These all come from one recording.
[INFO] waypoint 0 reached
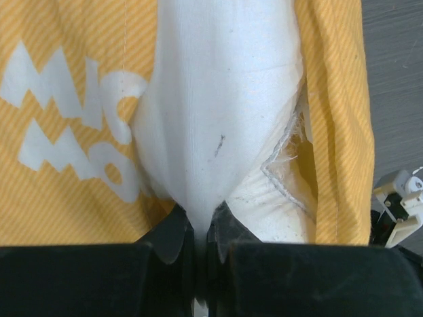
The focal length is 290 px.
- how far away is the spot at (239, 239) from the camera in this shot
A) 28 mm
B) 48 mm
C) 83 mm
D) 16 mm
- C)
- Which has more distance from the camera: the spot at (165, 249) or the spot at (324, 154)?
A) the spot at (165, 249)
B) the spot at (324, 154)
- B)
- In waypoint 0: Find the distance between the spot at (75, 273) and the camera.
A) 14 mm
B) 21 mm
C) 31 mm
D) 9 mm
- C)
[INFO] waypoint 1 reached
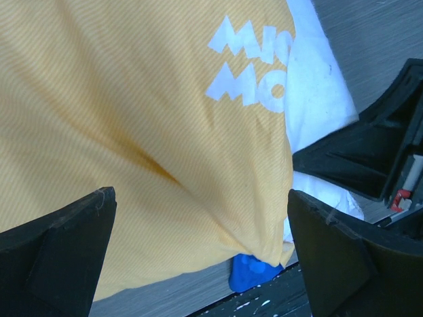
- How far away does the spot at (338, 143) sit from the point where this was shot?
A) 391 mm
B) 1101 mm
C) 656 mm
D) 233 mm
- D)
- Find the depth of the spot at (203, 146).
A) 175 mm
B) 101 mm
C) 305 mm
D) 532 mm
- A)
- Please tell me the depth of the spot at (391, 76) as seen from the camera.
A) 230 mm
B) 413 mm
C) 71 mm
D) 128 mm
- B)
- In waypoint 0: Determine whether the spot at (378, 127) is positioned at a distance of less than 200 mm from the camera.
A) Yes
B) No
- B)
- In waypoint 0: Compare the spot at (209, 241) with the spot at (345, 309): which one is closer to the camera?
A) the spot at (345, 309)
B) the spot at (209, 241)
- A)
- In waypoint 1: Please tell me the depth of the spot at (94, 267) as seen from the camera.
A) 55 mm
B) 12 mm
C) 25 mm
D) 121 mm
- D)
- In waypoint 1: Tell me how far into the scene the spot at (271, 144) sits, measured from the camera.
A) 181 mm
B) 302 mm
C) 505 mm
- A)
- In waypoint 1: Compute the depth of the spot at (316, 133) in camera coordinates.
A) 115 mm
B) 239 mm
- B)
